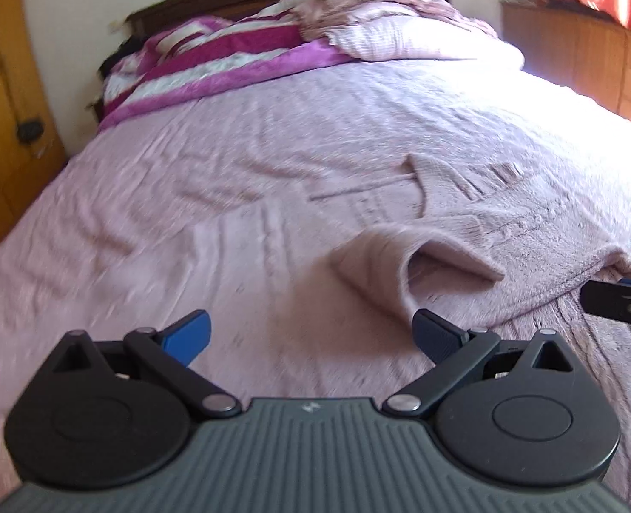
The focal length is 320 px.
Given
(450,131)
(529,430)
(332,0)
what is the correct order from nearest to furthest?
(529,430) → (450,131) → (332,0)

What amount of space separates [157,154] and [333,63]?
74.5 centimetres

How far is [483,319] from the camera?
0.657 feet

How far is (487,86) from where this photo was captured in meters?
0.70

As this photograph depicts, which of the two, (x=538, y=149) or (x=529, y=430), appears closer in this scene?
(x=529, y=430)

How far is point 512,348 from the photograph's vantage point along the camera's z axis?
8.4 centimetres

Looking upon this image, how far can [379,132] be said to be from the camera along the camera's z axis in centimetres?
47.4

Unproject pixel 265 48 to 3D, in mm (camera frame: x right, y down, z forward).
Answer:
(-231, -962, 1231)

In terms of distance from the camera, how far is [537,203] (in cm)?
28.0

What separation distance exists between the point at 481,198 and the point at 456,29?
1180mm

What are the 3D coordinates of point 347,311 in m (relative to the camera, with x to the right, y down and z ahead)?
(0.023, 0.040, 0.226)

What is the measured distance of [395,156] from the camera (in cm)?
39.3

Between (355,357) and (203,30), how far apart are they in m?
1.77

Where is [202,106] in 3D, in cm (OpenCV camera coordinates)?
(-36.1, -47.0, 87.8)

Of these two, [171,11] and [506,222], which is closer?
[506,222]

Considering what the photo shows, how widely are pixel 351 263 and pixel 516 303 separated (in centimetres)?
13.3

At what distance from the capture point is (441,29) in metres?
0.96

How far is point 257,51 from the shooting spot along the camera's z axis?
4.031ft

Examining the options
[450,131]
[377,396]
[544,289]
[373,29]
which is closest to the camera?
[377,396]

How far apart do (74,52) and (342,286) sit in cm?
257.4

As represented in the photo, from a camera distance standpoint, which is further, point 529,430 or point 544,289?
point 544,289

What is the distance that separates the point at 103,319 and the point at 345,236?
24.4cm

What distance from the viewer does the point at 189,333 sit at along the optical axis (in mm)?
115
